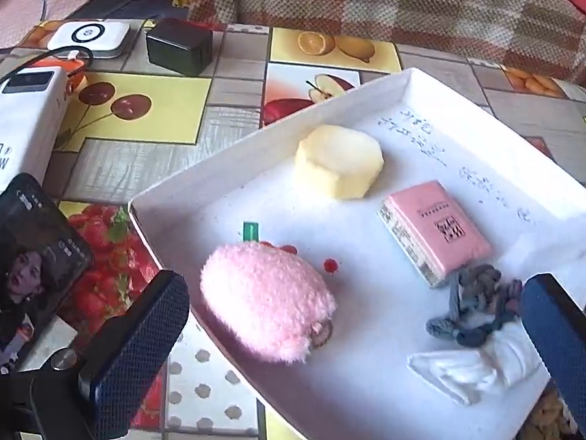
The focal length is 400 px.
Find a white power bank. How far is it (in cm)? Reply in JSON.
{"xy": [15, 140], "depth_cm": 21.9}
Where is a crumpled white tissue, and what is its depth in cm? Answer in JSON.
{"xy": [473, 367], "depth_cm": 18.9}
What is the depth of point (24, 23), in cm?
46.0
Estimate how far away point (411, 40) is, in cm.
60.6
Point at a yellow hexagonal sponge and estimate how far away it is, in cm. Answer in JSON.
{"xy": [338, 169], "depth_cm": 29.1}
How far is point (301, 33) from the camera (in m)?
0.461
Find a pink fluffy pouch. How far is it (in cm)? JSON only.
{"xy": [266, 302], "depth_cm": 19.3}
